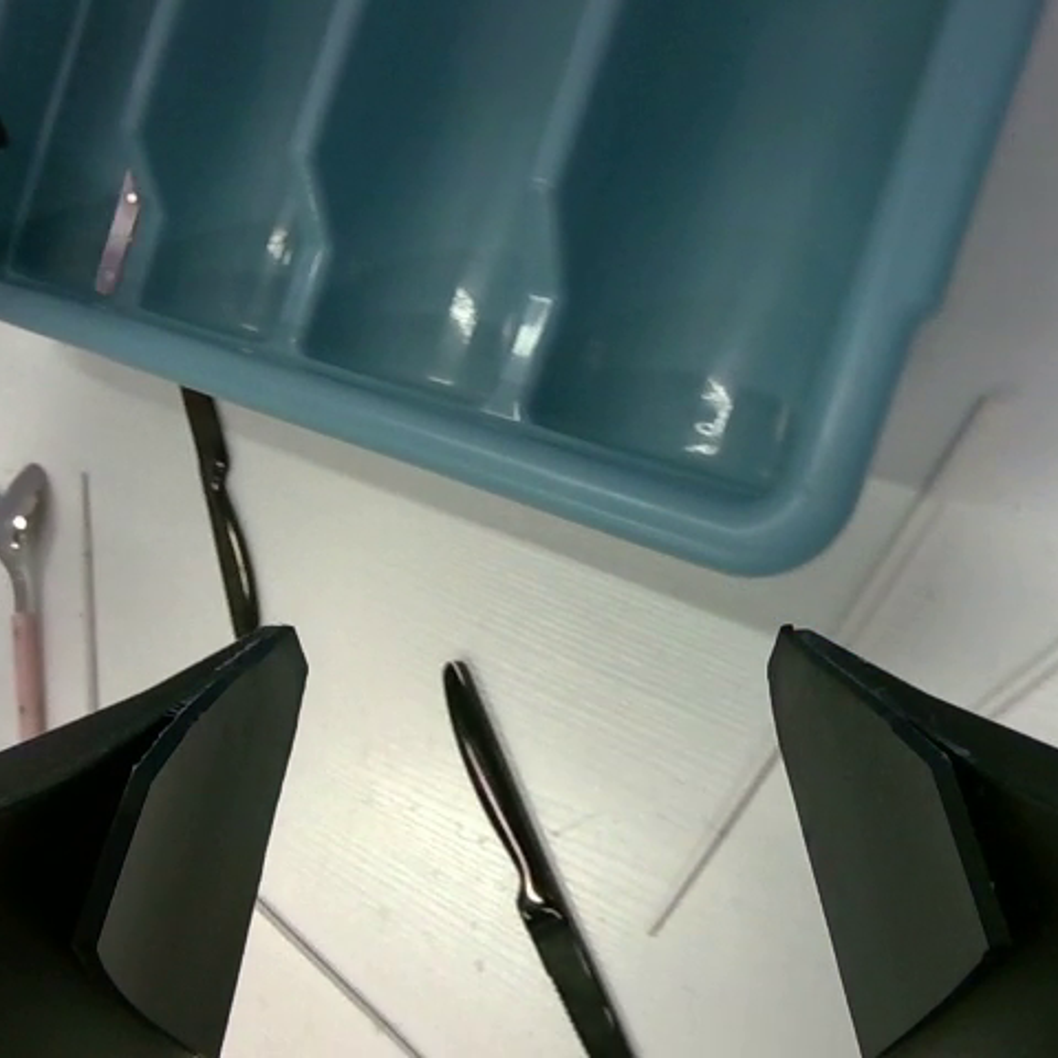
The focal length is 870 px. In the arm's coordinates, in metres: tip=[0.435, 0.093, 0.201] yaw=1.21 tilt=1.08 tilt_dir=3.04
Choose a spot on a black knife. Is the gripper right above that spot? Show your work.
Black knife: at (527, 884)
Where the gripper would land: (775, 658)
Gap right in the image ≈ -0.105 m
Gap up in the image ≈ -0.091 m
Image right, in the arm's axes = (cos(yaw), sin(yaw)) = (cos(1.21), sin(1.21)) = (0.353, 0.936)
Image up, in the arm's axes = (-sin(yaw), cos(yaw)) = (-0.936, 0.353)
Move = gap right × image right + gap up × image up = -0.105 × (0.353, 0.936) + (-0.091) × (-0.936, 0.353) = (0.048, -0.130) m
Goal = tip + move = (0.435, 0.093) + (0.048, -0.130) = (0.483, -0.037) m
Length of the move = √(0.048² + (-0.130)²) = 0.139 m
Lined up (within 0.02 m)? 0.139 ≥ 0.02, so no
